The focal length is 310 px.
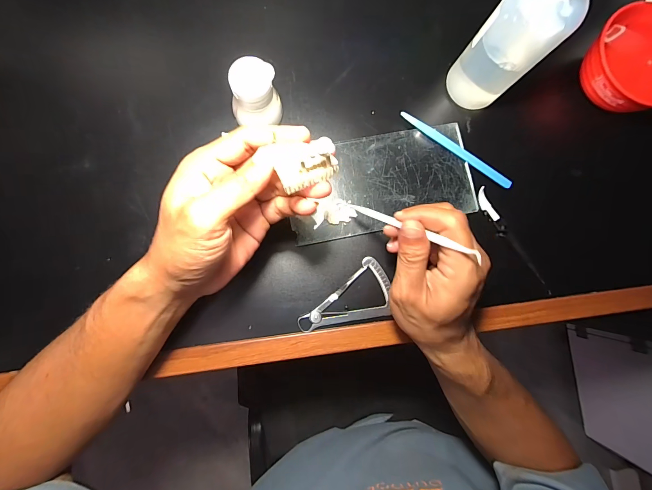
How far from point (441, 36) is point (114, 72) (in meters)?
0.36

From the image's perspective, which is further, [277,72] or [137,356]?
[277,72]

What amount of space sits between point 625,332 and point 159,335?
115.7 centimetres

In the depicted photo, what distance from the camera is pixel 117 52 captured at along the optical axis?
13.03 inches

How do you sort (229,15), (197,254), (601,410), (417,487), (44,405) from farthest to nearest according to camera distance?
(601,410) → (229,15) → (417,487) → (44,405) → (197,254)

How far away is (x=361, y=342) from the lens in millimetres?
318

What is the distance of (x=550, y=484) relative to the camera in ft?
0.98

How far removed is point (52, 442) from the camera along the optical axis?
0.759 feet

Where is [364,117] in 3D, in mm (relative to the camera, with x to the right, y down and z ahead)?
(42, -140, 339)

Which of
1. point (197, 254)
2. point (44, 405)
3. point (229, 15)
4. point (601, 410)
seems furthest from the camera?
point (601, 410)

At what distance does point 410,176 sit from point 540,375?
1159 millimetres

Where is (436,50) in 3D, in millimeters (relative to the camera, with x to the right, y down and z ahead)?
(124, -220, 350)

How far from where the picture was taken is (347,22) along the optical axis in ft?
1.15

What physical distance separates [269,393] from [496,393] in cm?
40.2

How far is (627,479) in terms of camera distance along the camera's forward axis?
1.07 metres

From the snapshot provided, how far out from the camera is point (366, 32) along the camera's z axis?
1.143 feet

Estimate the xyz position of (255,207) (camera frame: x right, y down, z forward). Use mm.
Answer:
(-54, -29, 237)

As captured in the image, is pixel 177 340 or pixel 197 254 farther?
pixel 177 340

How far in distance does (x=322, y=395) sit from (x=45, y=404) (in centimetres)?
42.7

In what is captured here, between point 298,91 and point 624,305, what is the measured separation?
419 millimetres

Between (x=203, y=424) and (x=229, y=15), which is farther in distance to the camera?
(x=203, y=424)

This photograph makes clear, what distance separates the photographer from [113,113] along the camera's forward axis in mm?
316

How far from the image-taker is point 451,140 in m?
0.34
